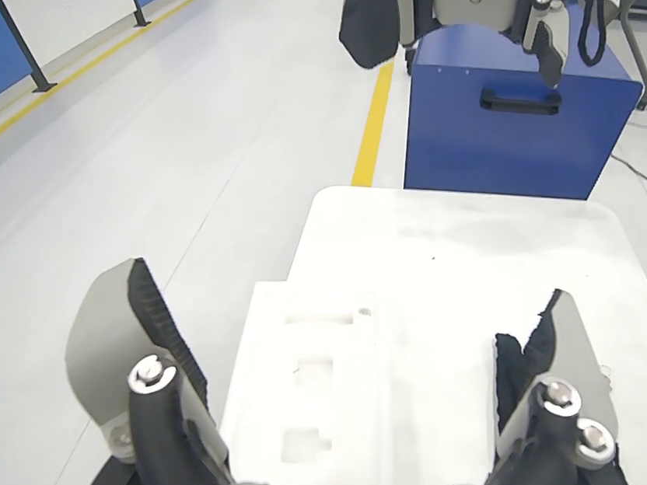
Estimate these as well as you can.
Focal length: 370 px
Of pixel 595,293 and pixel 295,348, pixel 295,348 is higher.
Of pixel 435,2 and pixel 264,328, pixel 435,2 is higher.
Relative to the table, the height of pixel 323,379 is 2.9 cm.
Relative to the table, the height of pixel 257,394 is 3.1 cm.
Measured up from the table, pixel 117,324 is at 39.1 cm.
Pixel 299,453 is 2.9 cm above the table.
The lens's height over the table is 46.6 cm.
